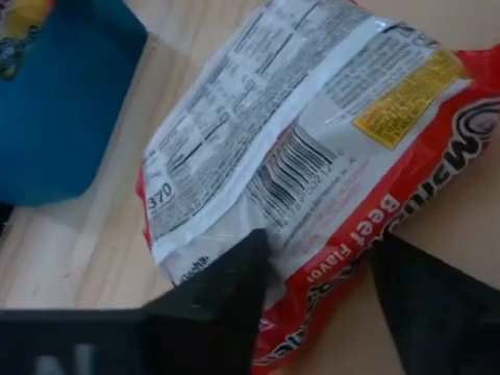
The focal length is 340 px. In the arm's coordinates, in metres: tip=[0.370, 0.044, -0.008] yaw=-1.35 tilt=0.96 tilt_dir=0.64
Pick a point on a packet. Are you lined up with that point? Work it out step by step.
Packet: pixel (334, 116)
Spot straight below the gripper: (325, 250)
Offset right in the picture: about 0.021 m
Offset up in the picture: about 0.022 m
Picture right, in the arm's axes = (cos(yaw), sin(yaw)) = (cos(-1.35), sin(-1.35)) = (0.219, -0.976)
Picture up, in the arm's axes = (-sin(yaw), cos(yaw)) = (0.976, 0.219)
Move = offset right * picture right + offset up * picture up = 0.021 * (0.219, -0.976) + 0.022 * (0.976, 0.219) = (0.026, -0.016) m
Target = tip + move = (0.370, 0.044) + (0.026, -0.016) = (0.396, 0.028) m
Distance to move = sqrt(0.026^2 + (-0.016)^2) = 0.031 m
Lined up (within 0.02 m)? 0.031 >= 0.02, so no
